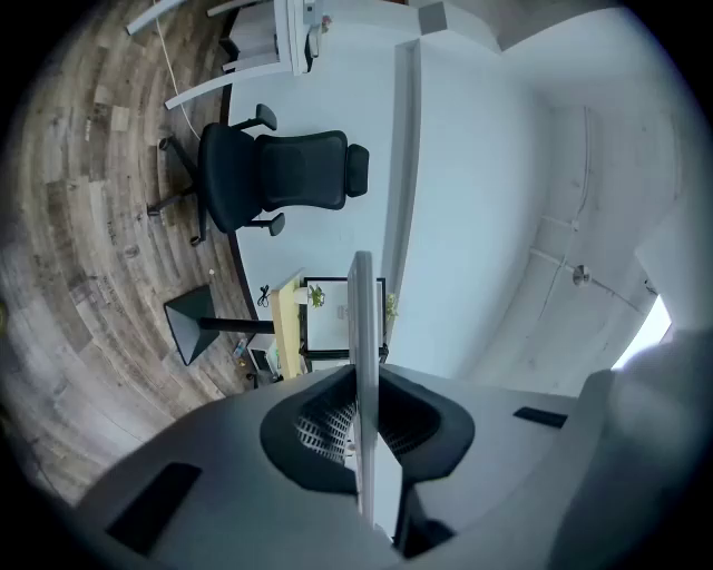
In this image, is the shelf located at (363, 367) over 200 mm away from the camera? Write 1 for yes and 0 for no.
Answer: 0
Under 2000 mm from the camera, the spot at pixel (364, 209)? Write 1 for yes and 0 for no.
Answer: 1
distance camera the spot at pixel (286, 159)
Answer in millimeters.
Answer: 794 mm
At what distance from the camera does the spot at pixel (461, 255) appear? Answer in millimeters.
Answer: 1305 mm
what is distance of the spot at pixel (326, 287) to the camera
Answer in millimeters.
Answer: 873 mm
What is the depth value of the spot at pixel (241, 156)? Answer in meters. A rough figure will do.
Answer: 0.60 m
